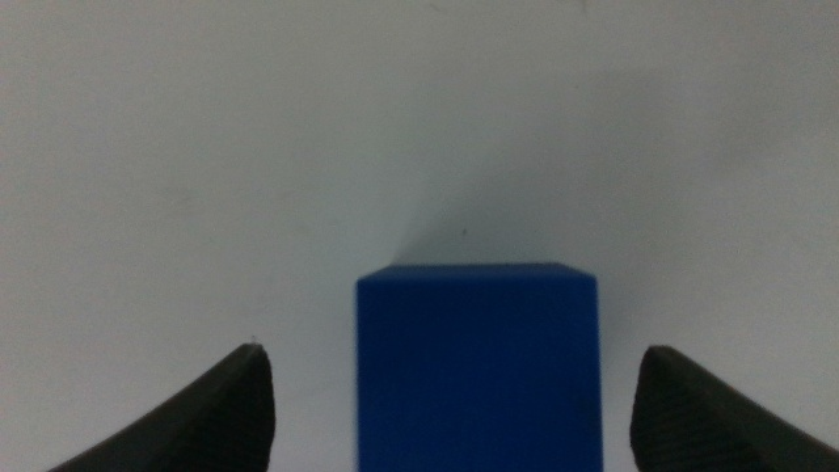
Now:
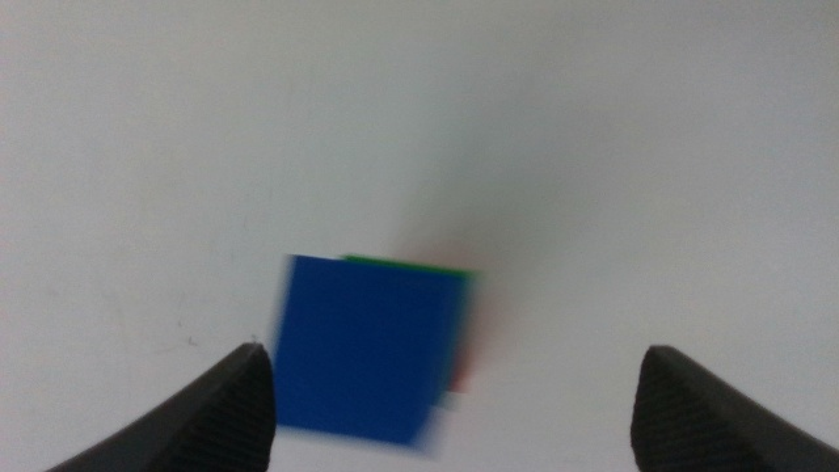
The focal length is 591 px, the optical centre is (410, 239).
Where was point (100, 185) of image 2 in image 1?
out of view
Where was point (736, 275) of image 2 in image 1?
out of view
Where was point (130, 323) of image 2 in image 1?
out of view
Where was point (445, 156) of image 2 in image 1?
out of view
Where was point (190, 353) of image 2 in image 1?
out of view
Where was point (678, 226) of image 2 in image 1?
out of view
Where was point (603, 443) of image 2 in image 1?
out of view
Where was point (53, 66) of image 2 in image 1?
out of view
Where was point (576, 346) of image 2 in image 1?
out of view
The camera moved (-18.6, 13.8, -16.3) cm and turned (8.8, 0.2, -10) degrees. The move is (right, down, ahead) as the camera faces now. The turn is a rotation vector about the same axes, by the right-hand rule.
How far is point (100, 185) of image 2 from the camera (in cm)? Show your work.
Same point in image 1: out of view, so can't triangulate
Depth ~ 33.3 cm
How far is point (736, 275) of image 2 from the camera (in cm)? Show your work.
Same point in image 1: out of view, so can't triangulate
Depth ~ 31.0 cm
